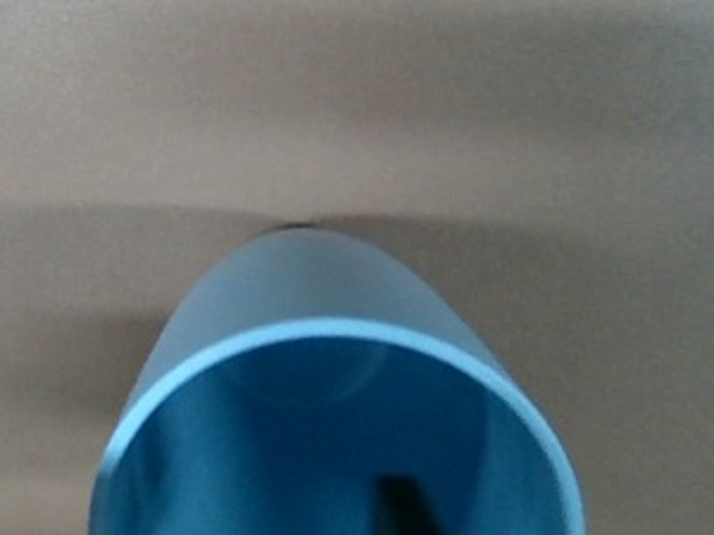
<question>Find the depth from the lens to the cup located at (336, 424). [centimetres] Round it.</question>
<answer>25cm</answer>
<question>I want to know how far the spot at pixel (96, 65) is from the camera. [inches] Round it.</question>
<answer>9in</answer>
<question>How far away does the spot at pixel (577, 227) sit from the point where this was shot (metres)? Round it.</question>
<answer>0.25m</answer>
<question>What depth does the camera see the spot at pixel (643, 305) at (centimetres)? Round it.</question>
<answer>26cm</answer>
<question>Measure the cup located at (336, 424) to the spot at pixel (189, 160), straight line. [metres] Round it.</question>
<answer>0.08m</answer>
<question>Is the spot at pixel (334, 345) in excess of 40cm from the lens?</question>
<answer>No</answer>
